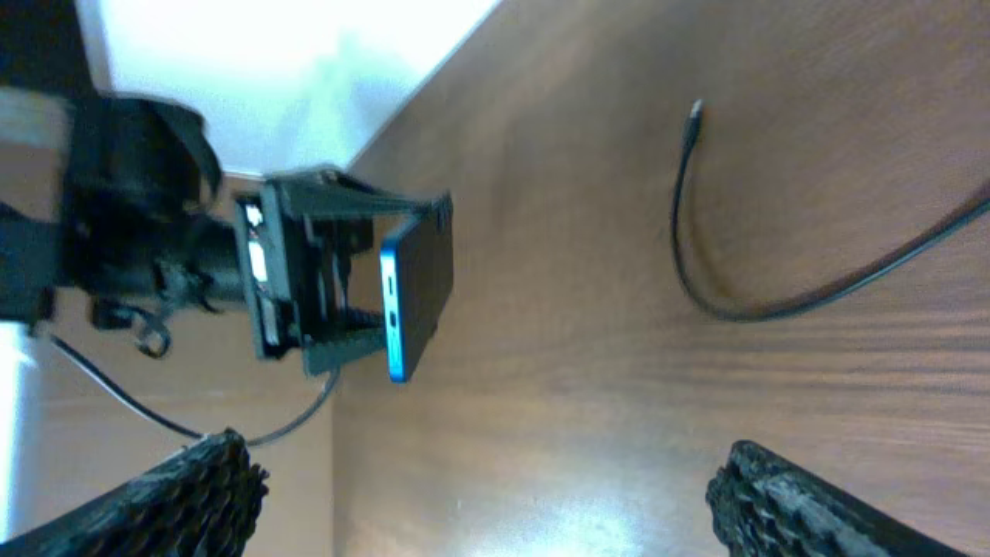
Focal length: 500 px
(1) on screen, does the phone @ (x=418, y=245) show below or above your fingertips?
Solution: above
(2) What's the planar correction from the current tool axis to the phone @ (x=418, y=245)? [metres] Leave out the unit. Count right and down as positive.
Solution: -0.039, 0.023
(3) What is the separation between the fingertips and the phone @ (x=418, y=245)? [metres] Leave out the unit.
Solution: 0.180
